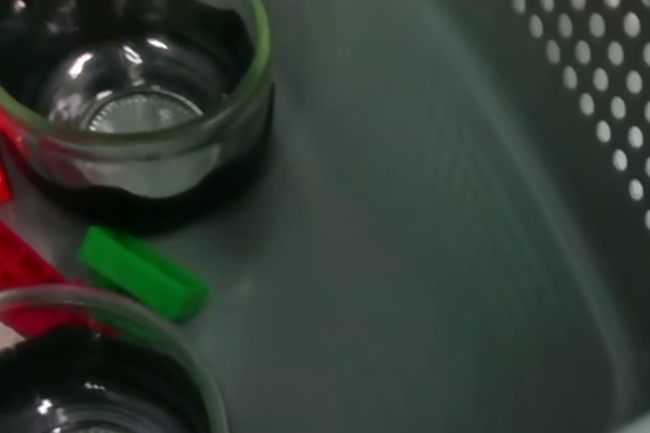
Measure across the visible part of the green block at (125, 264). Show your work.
Real size: about 3.5 cm
Opposite edges: (82, 242), (202, 304)
Apparent size = sqrt((202 - 82)^2 + (304 - 242)^2) = 135 px
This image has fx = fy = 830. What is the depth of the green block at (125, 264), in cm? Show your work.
Depth = focal length * real size / apparent size = 830 * 3.5 / 135 = 21.5 cm
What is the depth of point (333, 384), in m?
0.230
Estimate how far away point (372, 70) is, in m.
0.275
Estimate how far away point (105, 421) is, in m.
0.209
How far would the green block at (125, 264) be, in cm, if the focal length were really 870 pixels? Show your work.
Depth = focal length * real size / apparent size = 870 * 3.5 / 135 = 22.6 cm
